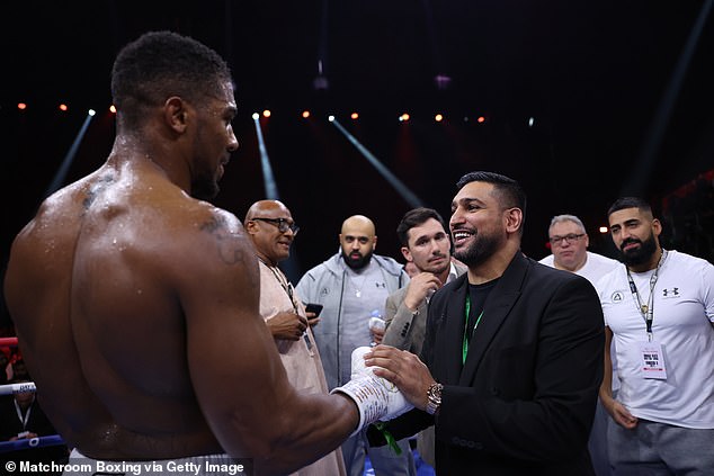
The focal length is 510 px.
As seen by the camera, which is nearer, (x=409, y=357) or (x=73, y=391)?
(x=73, y=391)

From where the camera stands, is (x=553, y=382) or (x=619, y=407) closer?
(x=553, y=382)

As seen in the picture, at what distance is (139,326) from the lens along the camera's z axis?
2.99 ft

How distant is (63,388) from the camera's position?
1.01 metres

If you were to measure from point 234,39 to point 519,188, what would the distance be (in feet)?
20.8

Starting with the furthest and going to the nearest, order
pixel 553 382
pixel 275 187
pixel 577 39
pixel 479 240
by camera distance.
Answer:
pixel 275 187, pixel 577 39, pixel 479 240, pixel 553 382

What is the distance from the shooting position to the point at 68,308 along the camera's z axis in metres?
0.99

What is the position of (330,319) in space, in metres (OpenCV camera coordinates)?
(-0.20, 0.62, 3.87)

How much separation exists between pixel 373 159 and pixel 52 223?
31.6ft

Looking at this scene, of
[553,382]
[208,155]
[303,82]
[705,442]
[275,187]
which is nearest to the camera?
[208,155]

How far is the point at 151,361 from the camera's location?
0.92 meters

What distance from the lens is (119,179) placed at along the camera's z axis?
108cm

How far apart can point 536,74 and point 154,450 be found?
341 inches

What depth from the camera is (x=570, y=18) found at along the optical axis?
6.69 metres

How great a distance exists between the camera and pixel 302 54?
304 inches

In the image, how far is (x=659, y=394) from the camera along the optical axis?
2.49m

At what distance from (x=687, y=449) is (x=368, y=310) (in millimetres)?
2141

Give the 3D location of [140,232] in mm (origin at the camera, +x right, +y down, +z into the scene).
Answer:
(-404, -10, 941)

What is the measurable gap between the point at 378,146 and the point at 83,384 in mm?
9673

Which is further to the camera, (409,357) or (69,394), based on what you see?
(409,357)

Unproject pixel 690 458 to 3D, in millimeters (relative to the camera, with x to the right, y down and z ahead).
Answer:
(1543, 1020, 2334)

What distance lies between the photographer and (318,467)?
209 cm

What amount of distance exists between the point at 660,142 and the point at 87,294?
996 centimetres
